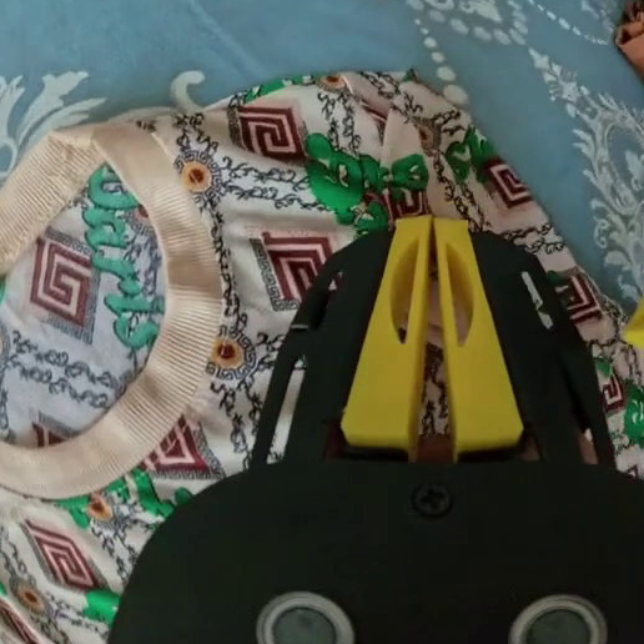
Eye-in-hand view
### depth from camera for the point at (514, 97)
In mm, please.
It's about 188 mm away.

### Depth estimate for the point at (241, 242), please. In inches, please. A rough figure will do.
Estimated at 6 in.

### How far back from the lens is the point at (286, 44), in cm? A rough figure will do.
Roughly 16 cm from the viewpoint.

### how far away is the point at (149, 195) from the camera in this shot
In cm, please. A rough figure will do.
The depth is 14 cm.

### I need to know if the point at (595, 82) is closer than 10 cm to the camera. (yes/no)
no

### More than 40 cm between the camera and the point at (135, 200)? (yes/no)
no

